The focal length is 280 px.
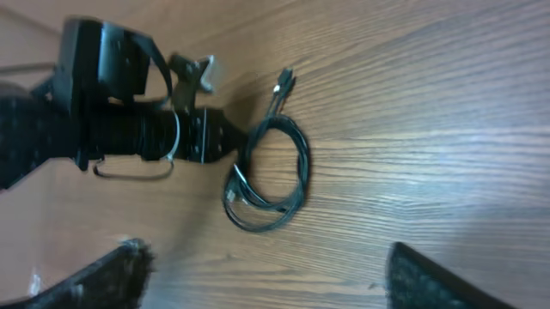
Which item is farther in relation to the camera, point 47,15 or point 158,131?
point 47,15

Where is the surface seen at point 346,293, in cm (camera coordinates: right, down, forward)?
(8.3, 15.8, 31.0)

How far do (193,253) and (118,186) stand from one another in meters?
0.281

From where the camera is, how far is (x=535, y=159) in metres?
0.238

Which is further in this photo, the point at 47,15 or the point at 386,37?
the point at 47,15

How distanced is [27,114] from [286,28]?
328mm

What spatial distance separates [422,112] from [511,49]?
9.2 cm

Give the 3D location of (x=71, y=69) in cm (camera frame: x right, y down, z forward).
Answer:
(-17.2, -7.1, 23.6)

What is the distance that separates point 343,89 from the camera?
34.7cm

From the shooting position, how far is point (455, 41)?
11.23 inches

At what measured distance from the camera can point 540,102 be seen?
242 mm

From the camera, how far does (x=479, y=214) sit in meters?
0.254

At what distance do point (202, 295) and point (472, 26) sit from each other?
49.1 centimetres

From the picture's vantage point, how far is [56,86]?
9.89 inches

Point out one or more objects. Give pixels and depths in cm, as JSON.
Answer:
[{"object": "coil", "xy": [257, 202], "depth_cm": 39.2}]

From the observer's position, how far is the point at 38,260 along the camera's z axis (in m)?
0.783

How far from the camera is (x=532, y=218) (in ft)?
0.768

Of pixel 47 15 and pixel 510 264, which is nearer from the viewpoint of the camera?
pixel 510 264
